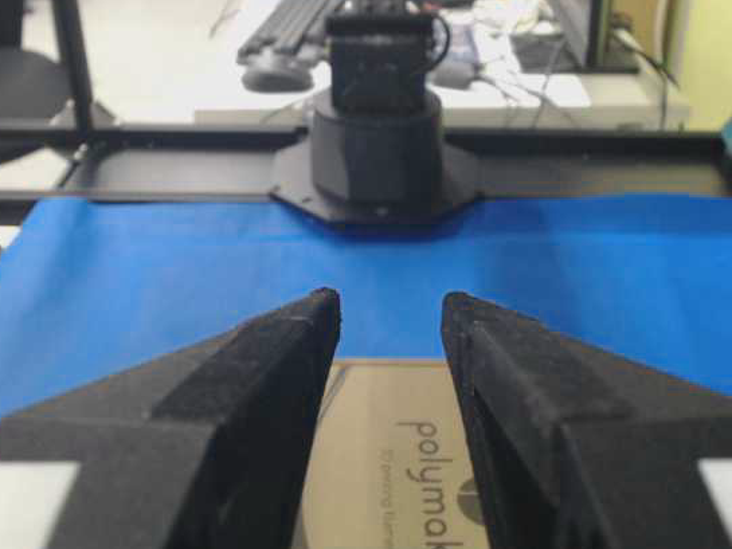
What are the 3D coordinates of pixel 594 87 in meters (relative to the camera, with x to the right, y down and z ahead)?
(0.273, -0.223, 1.039)

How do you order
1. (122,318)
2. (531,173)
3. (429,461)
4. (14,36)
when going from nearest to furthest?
(429,461) < (122,318) < (531,173) < (14,36)

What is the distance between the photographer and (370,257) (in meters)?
0.529

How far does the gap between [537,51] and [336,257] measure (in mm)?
723

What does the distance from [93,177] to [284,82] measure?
423 mm

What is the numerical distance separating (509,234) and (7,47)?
3.936ft

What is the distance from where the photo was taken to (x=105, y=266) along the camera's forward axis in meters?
0.526

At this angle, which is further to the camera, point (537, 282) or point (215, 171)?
point (215, 171)

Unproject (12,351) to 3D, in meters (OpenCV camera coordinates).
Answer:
(-0.184, 0.040, 0.458)

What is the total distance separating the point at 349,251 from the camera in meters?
0.536

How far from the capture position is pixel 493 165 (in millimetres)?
653

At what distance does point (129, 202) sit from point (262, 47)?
0.531 meters

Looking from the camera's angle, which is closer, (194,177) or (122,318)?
(122,318)

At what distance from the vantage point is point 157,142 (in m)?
0.705

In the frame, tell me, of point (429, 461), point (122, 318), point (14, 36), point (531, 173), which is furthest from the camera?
point (14, 36)

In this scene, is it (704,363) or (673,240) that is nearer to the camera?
(704,363)

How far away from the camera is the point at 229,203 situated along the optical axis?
596mm

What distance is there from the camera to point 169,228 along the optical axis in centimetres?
56.3

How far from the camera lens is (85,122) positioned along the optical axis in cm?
71.7

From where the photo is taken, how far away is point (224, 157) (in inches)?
26.69

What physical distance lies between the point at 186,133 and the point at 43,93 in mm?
694

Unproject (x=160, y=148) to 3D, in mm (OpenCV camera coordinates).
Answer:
(-164, -101, 700)

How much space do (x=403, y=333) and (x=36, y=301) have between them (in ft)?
0.686
